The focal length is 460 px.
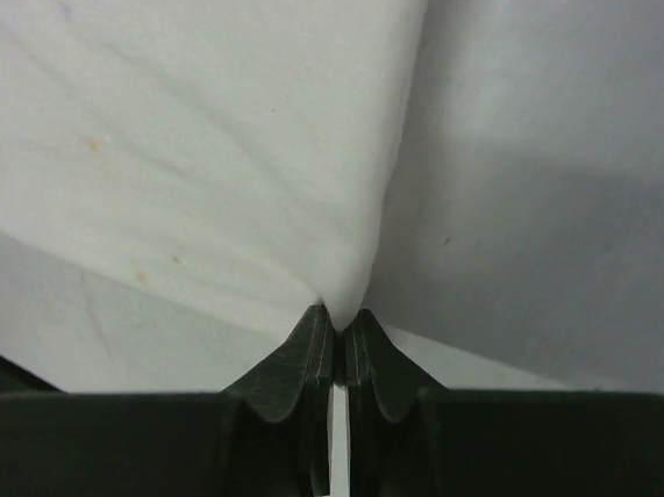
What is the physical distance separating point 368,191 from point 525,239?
43mm

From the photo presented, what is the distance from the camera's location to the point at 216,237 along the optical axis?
0.543ft

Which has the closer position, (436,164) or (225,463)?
(225,463)

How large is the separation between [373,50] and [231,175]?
64 millimetres

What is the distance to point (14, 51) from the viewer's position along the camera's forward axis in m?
0.168

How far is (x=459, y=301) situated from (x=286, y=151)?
0.067m

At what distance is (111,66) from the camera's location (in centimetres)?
15.0

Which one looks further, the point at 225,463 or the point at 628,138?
the point at 628,138

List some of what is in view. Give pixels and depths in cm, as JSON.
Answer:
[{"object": "fabric", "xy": [206, 150], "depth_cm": 14.8}]

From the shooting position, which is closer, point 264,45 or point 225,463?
point 225,463

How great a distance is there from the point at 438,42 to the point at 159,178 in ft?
0.354

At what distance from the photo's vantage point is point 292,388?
3.10 inches

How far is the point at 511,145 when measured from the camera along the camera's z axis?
0.349ft

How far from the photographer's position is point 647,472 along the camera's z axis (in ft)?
0.093

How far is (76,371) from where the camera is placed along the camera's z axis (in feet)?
0.968

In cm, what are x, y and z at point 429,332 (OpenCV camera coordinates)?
(3.2, 2.7, 14.7)

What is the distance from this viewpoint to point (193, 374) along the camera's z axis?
0.229 m

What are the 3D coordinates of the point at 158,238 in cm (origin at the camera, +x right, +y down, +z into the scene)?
(-6.8, -0.4, 18.1)
